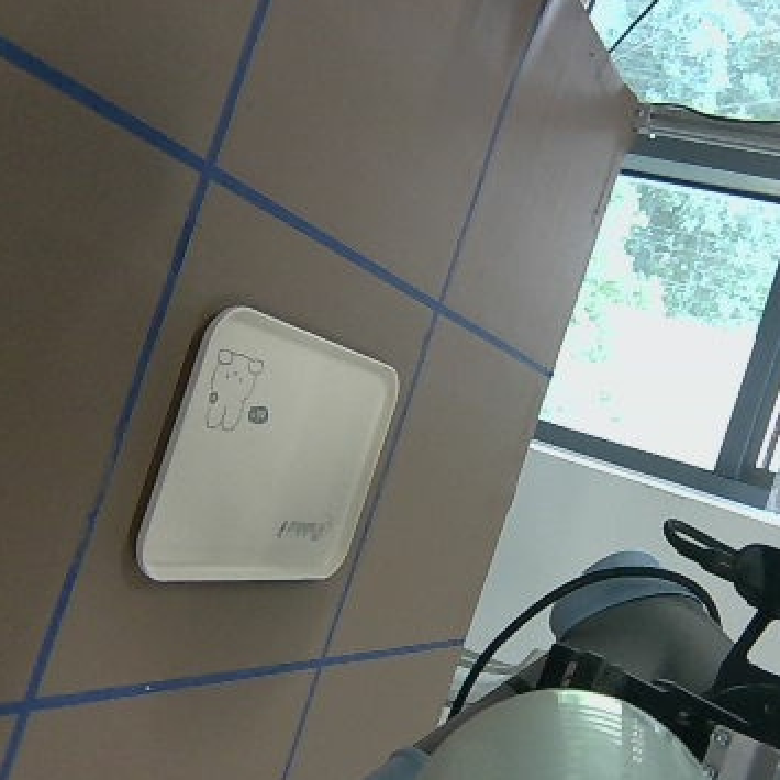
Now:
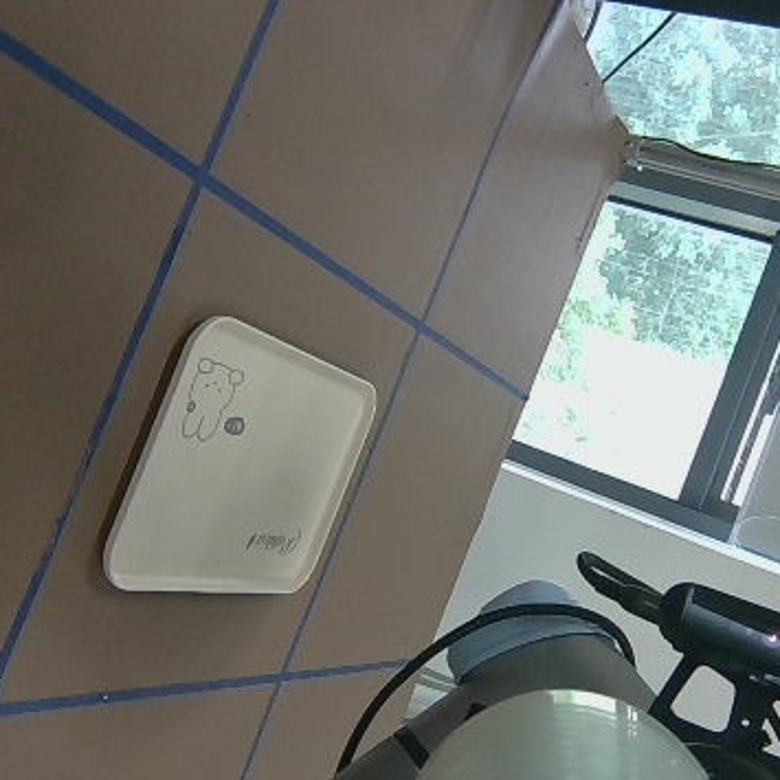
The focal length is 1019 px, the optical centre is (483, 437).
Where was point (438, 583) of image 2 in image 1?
[472, 564]
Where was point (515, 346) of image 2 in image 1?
[536, 323]
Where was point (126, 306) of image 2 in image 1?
[141, 301]
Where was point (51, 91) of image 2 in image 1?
[52, 92]
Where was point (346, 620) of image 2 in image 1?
[382, 604]
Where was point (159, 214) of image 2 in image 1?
[167, 208]
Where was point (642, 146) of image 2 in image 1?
[653, 113]
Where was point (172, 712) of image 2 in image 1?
[215, 701]
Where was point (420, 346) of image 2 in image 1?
[439, 327]
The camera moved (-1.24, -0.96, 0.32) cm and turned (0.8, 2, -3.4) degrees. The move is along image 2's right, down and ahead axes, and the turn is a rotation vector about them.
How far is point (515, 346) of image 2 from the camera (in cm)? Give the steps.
Match in image 1: (536, 323)
Lens distortion: small
With the camera's turn undone = (536, 323) rotated by (-0.8, -2, 3.4) degrees = (507, 340)
Disparity in x = 507 - 515 = -8 px, too small to triangulate
Estimated depth ≈ 133.2 cm
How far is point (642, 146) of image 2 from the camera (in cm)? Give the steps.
Match in image 1: (653, 113)
Lens distortion: small
With the camera's turn undone = (653, 113) rotated by (-0.8, -2, 3.4) degrees = (634, 140)
Disparity in x = 634 - 642 = -8 px, too small to triangulate
Estimated depth ≈ 140.9 cm
